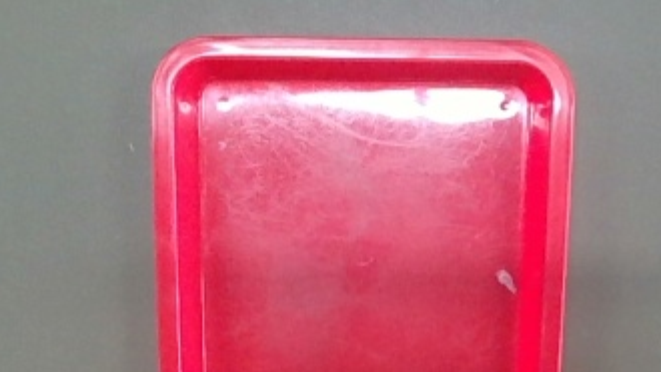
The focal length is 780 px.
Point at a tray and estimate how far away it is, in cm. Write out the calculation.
Location: (363, 309)
Edge pixels: (156, 287), (564, 293)
Apparent size = sqrt((564 - 156)^2 + (293 - 287)^2) = 408 px
Physical size ≈ 26.7 cm
Distance from the camera = focal length * physical size / apparent size = 780 * 26.7 / 408 = 51.0 cm
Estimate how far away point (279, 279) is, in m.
0.53
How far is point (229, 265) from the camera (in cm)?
52.9
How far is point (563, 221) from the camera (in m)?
0.50
